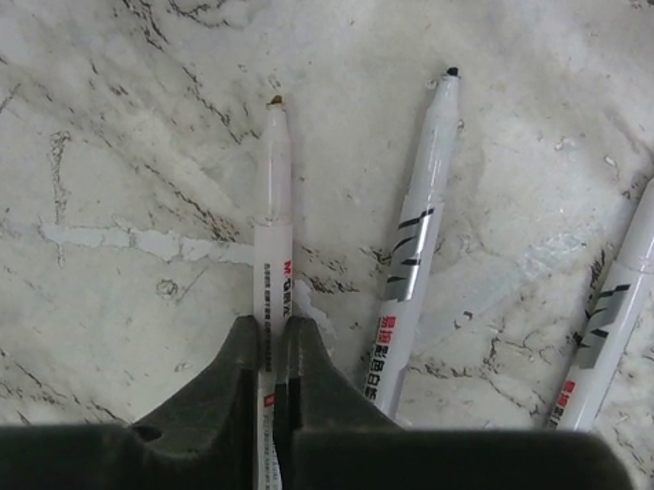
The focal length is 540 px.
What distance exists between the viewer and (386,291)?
0.465 ft

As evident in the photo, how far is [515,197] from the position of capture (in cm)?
13.9

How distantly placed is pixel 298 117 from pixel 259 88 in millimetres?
12

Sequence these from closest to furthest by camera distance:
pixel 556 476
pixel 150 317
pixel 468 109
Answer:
pixel 556 476
pixel 468 109
pixel 150 317

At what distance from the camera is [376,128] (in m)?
0.137

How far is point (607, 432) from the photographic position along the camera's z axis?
0.156 m

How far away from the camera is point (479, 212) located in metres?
0.141

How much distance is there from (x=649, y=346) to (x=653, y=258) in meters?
0.029

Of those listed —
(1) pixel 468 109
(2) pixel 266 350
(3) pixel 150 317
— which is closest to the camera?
(2) pixel 266 350

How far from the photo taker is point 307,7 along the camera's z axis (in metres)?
0.130

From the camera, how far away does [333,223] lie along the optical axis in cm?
14.4

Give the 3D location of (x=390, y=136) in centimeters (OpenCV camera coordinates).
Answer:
(1.6, -2.7, 13.7)

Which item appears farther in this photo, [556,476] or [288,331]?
[288,331]

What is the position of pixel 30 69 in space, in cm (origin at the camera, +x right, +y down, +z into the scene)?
(-7.7, -4.6, 13.7)

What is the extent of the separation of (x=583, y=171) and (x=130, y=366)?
0.447 ft

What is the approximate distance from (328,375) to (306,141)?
0.064 meters

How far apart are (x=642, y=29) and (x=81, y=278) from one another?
0.156 m

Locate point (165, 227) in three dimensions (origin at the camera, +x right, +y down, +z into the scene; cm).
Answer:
(-4.4, -0.5, 14.7)

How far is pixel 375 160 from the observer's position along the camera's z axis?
13.9cm

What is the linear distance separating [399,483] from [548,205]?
121mm

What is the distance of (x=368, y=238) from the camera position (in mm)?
144

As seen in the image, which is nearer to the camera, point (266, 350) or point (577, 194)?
point (266, 350)

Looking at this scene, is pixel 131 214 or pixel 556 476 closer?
pixel 556 476
